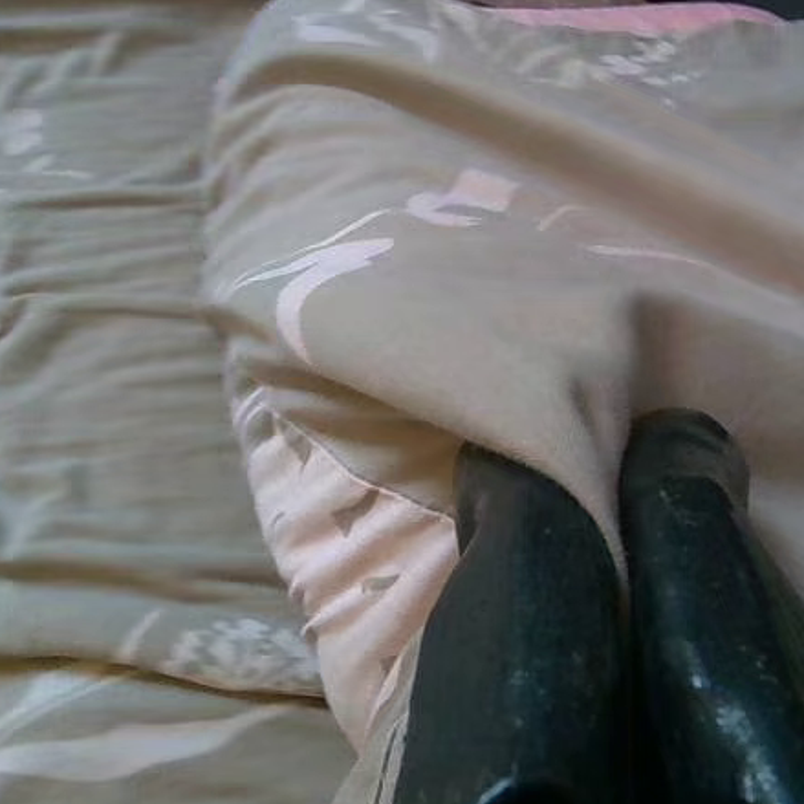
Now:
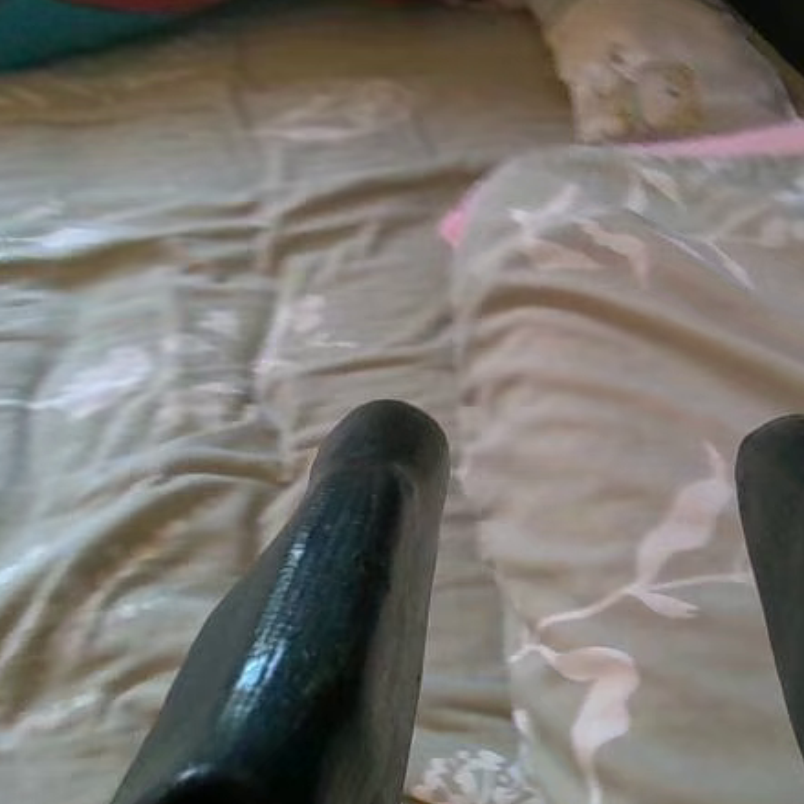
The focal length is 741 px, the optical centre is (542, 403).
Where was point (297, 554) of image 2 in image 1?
on the gripper
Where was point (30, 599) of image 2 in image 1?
out of view
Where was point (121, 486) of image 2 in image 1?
out of view
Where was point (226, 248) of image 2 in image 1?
out of view
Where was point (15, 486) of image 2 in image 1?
out of view
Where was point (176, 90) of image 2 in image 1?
out of view
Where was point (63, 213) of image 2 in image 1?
out of view
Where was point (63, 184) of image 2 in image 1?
out of view
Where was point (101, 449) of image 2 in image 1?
out of view
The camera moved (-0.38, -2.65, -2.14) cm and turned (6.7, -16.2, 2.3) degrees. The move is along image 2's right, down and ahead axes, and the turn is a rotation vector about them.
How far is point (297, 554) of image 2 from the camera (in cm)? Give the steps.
Same point in image 1: it moves with the camera, so can't triangulate
Depth by eye ≈ 6.5 cm
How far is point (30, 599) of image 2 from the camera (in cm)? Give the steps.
Same point in image 1: out of view, so can't triangulate
Depth by eye ≈ 37.0 cm
